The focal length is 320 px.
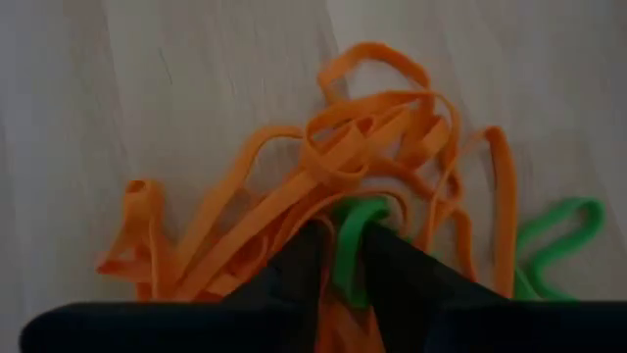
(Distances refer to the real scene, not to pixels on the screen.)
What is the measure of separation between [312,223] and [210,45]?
0.261 ft

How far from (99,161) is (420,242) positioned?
4.73 inches

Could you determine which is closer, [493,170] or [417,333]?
[417,333]

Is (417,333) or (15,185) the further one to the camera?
(15,185)

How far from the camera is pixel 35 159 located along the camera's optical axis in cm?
11.6

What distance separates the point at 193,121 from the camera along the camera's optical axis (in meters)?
0.12

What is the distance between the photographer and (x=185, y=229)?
112mm

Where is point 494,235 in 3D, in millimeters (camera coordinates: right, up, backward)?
(66, -21, -116)

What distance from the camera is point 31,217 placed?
11.4cm

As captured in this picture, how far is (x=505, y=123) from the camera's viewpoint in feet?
0.40

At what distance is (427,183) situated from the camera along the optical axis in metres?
0.11

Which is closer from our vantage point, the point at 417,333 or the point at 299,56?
the point at 417,333

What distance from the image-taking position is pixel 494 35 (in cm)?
12.5

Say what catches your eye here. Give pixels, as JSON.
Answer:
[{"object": "green band", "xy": [349, 260]}]

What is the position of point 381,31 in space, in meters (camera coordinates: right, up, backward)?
(0.026, 0.058, -0.124)

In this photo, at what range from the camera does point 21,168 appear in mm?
116

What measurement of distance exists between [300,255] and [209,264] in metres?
0.04

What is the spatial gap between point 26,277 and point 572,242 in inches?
7.74
